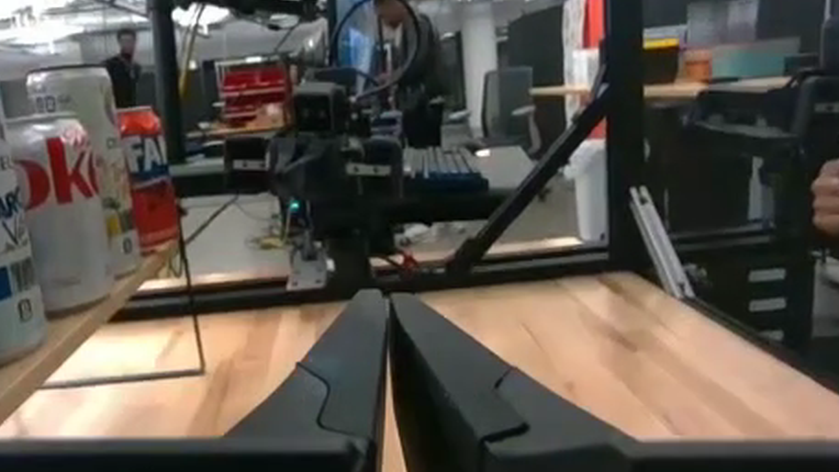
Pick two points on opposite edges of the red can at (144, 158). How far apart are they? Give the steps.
Actual size ≈ 11.6 cm
Endpoints: (134, 107), (161, 242)
Size in the image = √((161 − 134)² + (242 − 107)²) = 138 px
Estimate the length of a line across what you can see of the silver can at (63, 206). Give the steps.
Actual size ≈ 11.7 cm
Endpoints: (44, 114), (84, 303)
Size in the image = √((84 − 44)² + (303 − 114)²) = 193 px
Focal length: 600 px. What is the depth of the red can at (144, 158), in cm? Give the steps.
Distance from the camera = focal length × actual size / size in the image = 600 × 11.6 / 138 = 50.4 cm
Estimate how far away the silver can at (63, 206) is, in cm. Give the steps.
Distance from the camera = focal length × actual size / size in the image = 600 × 11.7 / 193 = 36.4 cm
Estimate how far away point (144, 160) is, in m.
0.494
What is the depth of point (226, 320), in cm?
74.4
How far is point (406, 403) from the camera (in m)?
0.089
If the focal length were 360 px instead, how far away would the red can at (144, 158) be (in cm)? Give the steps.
Distance from the camera = focal length × actual size / size in the image = 360 × 11.6 / 138 = 30.3 cm
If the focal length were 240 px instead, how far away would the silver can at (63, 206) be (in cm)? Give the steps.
Distance from the camera = focal length × actual size / size in the image = 240 × 11.7 / 193 = 14.5 cm
